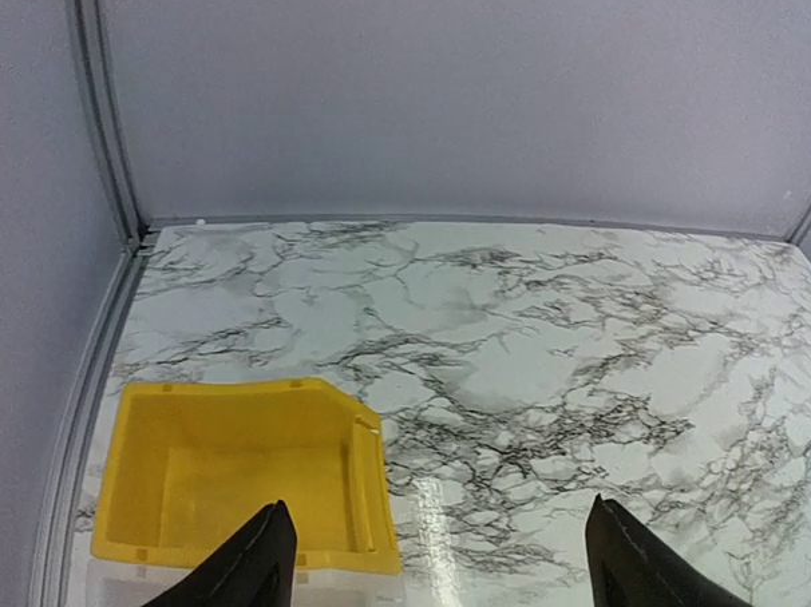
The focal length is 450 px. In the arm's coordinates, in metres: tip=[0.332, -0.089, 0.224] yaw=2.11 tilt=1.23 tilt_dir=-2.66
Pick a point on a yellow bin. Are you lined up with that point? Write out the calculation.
Yellow bin: at (242, 479)
Where the gripper would land if lowered straight down: below the image
Gap right in the image ≈ -0.113 m
Gap up in the image ≈ 0.087 m
Image right, in the arm's axes = (cos(yaw), sin(yaw)) = (cos(2.11), sin(2.11)) = (-0.513, 0.858)
Image up, in the arm's axes = (-sin(yaw), cos(yaw)) = (-0.858, -0.513)
Move = gap right * image right + gap up * image up = -0.113 * (-0.513, 0.858) + 0.087 * (-0.858, -0.513) = (-0.017, -0.142) m
New position = tip + move = (0.332, -0.089) + (-0.017, -0.142) = (0.315, -0.231) m
Distance to move = sqrt((-0.017)^2 + (-0.142)^2) = 0.143 m
Lined up (within 0.02 m)? 0.143 >= 0.02, so no
